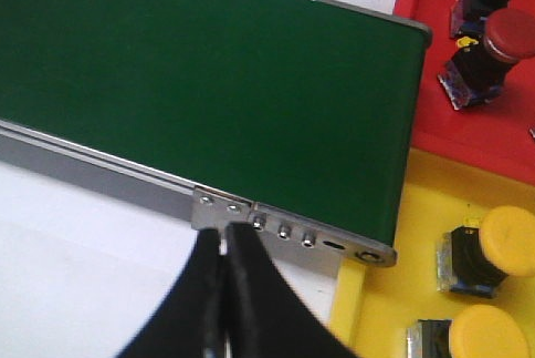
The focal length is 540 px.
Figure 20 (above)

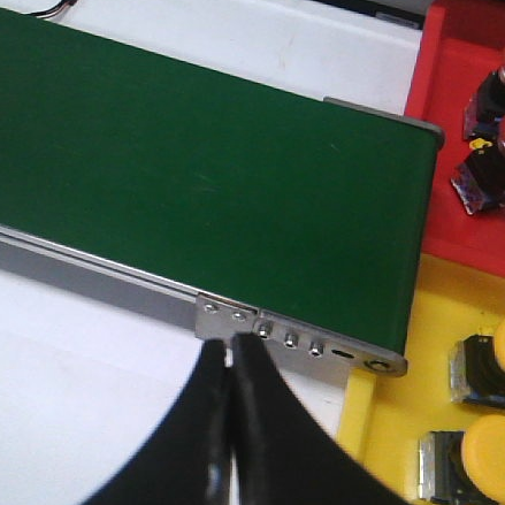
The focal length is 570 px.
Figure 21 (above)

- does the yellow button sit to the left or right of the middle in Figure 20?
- Right
